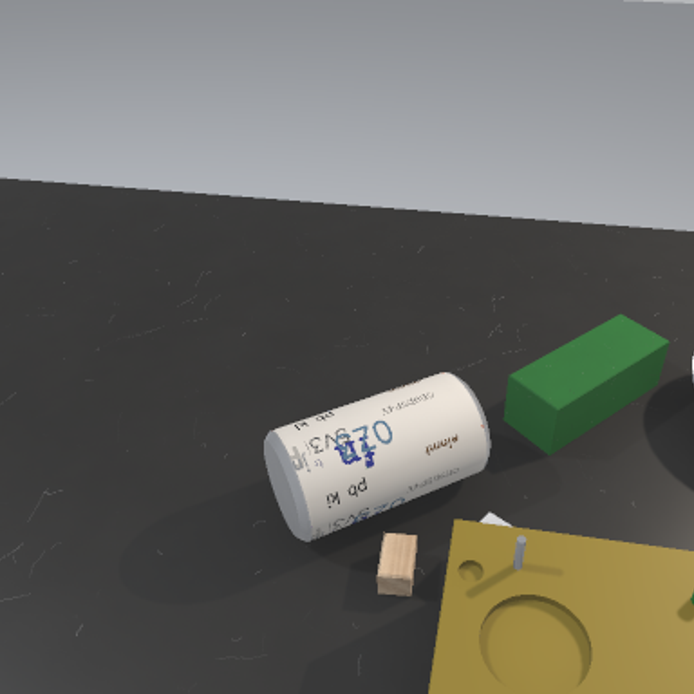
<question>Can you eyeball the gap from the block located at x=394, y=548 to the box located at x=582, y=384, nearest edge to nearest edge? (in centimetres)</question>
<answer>11.7 centimeters</answer>
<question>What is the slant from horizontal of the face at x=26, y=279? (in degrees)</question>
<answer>0 deg</answer>
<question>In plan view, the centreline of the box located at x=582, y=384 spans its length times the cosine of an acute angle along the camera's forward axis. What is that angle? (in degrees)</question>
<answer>57 deg</answer>
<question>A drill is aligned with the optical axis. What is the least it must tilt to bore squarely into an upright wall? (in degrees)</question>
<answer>37 deg</answer>
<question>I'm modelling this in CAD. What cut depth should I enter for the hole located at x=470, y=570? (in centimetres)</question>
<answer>0.3 centimeters</answer>
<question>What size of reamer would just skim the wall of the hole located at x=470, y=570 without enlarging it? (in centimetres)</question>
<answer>1.2 centimeters</answer>
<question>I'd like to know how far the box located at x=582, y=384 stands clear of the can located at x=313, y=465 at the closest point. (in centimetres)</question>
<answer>4.3 centimeters</answer>
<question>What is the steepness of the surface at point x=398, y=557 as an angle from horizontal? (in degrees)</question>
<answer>0 deg</answer>
